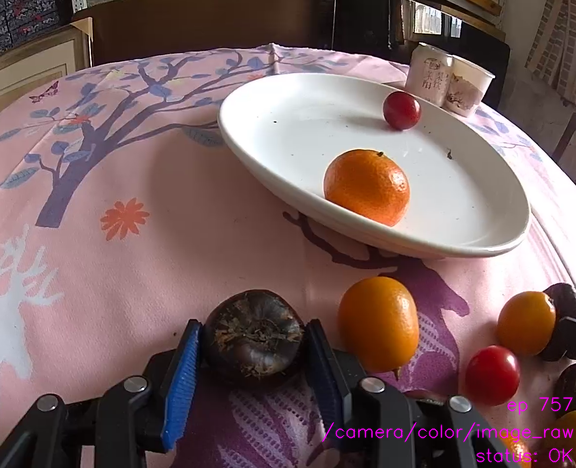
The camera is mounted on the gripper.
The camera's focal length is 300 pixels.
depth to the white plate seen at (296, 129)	25 cm
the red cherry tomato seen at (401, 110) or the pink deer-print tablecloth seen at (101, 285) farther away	The red cherry tomato
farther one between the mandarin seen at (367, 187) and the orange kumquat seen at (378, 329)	The mandarin
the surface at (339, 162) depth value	15 cm
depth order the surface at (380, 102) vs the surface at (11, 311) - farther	The surface at (380, 102)
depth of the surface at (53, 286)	12 cm
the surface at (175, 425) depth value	6 cm
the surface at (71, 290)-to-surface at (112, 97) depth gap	17 cm
